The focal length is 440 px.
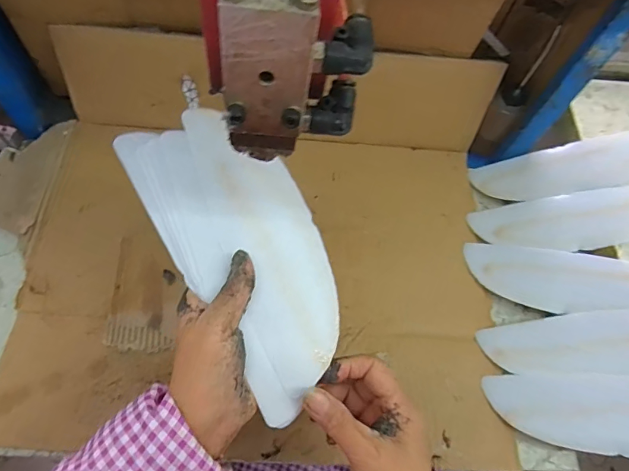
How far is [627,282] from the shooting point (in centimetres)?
48.3

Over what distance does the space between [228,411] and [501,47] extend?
0.533m

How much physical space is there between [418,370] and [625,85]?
0.480 metres

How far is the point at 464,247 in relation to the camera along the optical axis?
55.2cm

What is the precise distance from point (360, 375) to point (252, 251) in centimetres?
12.2

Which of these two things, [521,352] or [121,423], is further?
[521,352]

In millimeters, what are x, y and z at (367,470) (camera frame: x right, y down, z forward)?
(34, 151, 284)

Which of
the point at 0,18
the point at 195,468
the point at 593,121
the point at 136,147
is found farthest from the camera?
the point at 593,121

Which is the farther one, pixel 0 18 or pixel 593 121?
pixel 593 121

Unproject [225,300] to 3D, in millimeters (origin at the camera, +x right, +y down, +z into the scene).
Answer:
(-61, 44, 294)

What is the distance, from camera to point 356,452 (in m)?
0.288

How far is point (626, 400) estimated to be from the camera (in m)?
0.449

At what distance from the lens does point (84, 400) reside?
42.3cm

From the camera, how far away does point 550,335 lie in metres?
0.482

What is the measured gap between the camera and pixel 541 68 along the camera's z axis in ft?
1.674

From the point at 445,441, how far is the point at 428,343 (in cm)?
9.9

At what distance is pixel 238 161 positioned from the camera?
0.328 m

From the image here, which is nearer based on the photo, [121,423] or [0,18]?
[121,423]

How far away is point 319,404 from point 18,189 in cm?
45.1

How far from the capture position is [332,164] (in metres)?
0.580

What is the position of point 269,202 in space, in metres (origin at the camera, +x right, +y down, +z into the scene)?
(-0.034, -0.025, 0.329)

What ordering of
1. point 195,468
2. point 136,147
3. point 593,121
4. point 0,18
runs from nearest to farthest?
point 195,468 → point 136,147 → point 0,18 → point 593,121

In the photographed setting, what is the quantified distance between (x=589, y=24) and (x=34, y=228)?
635mm
